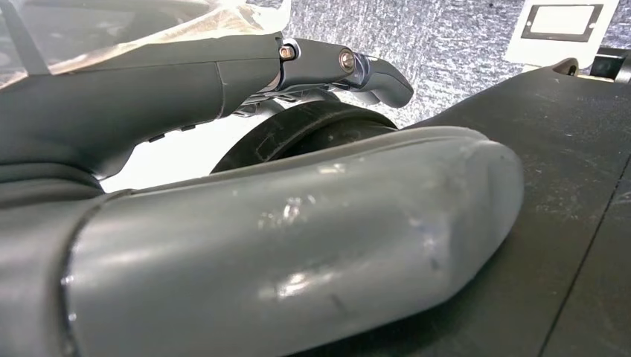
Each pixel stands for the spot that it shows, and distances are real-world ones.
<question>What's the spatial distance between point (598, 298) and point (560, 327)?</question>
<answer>Estimated: 8 mm.</answer>
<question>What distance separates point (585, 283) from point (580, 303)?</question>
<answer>The distance is about 4 mm.</answer>
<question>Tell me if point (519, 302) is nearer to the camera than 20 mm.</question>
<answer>Nope</answer>
